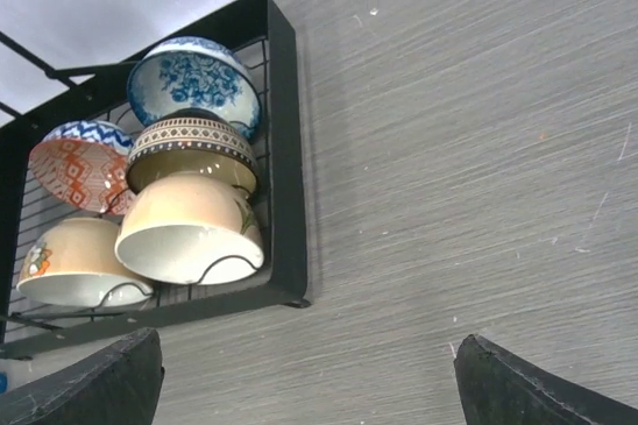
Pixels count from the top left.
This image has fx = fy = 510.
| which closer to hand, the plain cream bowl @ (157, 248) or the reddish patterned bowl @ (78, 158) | the plain cream bowl |
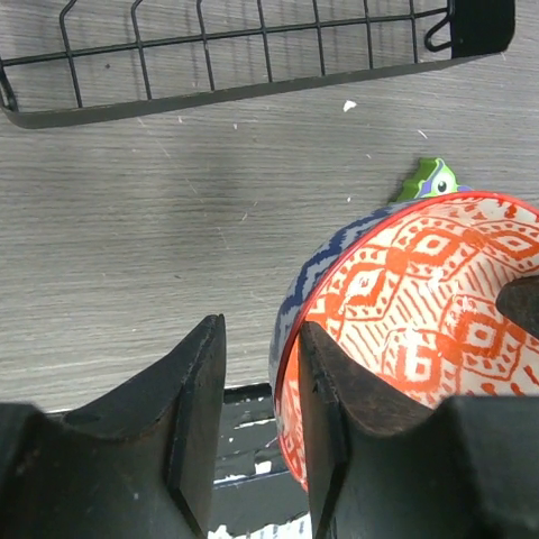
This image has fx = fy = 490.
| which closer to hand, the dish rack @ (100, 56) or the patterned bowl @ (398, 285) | the patterned bowl |
